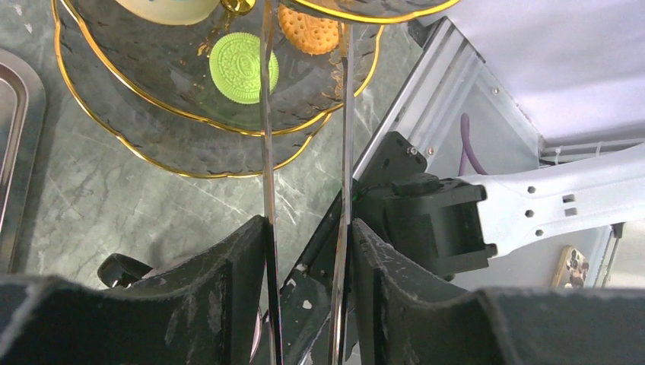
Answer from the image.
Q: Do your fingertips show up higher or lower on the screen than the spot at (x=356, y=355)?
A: higher
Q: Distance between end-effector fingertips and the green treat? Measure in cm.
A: 12.1
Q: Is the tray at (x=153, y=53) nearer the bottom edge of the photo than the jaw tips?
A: no
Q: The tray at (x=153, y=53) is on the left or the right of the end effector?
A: left
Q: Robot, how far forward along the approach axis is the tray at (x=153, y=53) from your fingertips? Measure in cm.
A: 9.3
